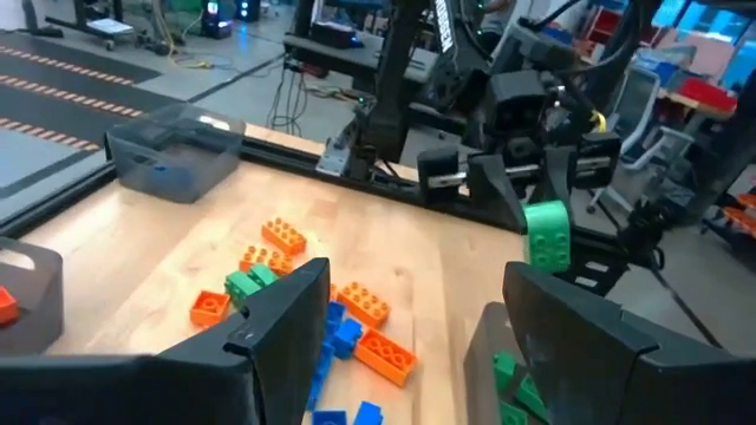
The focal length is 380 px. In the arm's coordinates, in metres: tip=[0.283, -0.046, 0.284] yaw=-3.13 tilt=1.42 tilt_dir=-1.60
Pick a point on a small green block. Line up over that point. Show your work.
Small green block: at (504, 361)
Where the gripper would land: below the image
Gap right in the image ≈ 0.210 m
Gap up in the image ≈ 0.230 m
Image right, in the arm's axes = (cos(yaw), sin(yaw)) = (cos(-3.13), sin(-3.13)) = (-1.000, -0.012)
Image up, in the arm's axes = (-sin(yaw), cos(yaw)) = (0.012, -1.000)
Move = gap right * image right + gap up * image up = 0.210 * (-1.000, -0.012) + 0.230 * (0.012, -1.000) = (-0.207, -0.233) m
New position = tip + move = (0.283, -0.046) + (-0.207, -0.233) = (0.076, -0.279) m
Distance to move = sqrt((-0.207)^2 + (-0.233)^2) = 0.312 m
Lined up before the move (within 0.02 m)? 0.312 >= 0.02, so no
